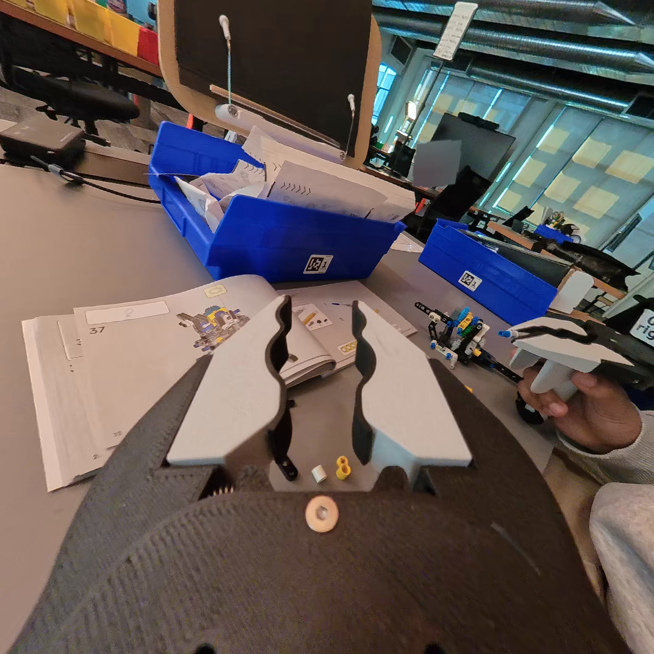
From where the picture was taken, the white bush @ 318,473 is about 0.177 meters away.
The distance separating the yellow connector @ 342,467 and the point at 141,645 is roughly 0.164 meters.
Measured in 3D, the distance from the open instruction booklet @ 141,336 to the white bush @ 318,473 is 0.163 meters.
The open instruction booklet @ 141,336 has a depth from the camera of 0.207 meters.
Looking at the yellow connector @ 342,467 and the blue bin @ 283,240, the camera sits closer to the yellow connector.
